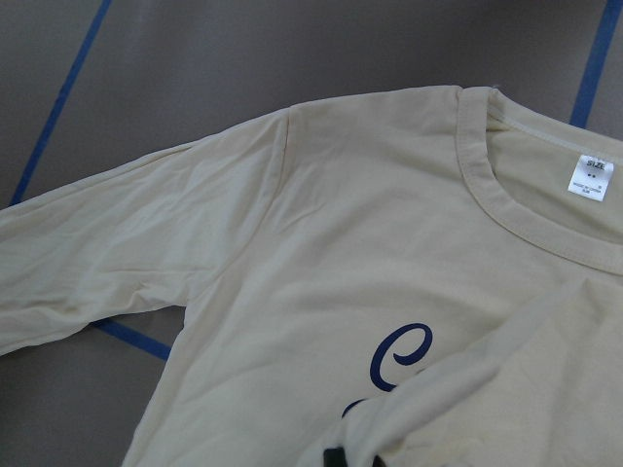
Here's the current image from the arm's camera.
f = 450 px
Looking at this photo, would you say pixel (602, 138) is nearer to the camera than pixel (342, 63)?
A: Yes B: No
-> A
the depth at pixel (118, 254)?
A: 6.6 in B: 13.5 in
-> B
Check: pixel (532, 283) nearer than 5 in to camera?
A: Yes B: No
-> B
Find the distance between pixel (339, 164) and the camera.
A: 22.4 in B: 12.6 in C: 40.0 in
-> B
